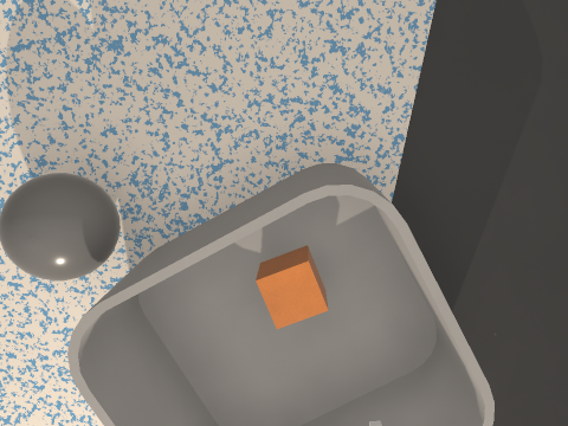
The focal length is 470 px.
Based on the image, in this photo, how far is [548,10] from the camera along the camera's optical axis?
0.251 meters

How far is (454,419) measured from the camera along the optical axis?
0.777 feet

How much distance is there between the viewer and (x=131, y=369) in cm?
25.3

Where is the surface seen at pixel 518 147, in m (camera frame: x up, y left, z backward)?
(0.038, -0.136, -0.267)

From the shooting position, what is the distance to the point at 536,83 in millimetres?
260

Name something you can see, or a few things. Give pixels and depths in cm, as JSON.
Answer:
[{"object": "bin", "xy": [297, 370], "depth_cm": 29.7}, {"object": "ball", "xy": [59, 226], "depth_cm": 22.9}, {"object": "cube", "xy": [291, 288], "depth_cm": 25.4}]

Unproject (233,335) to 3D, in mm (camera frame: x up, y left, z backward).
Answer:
(-76, 31, -293)

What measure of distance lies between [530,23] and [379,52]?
0.085 meters

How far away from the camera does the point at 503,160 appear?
0.269 m

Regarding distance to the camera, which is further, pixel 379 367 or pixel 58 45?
pixel 379 367

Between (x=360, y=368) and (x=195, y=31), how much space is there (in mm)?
222

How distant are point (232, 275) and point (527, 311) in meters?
0.184

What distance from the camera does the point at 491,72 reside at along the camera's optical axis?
0.259 metres

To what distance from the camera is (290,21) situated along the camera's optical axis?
25.7 centimetres

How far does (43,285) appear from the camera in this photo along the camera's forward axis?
0.294 metres

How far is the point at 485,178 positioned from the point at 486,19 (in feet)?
0.288

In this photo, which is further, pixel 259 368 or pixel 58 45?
pixel 259 368
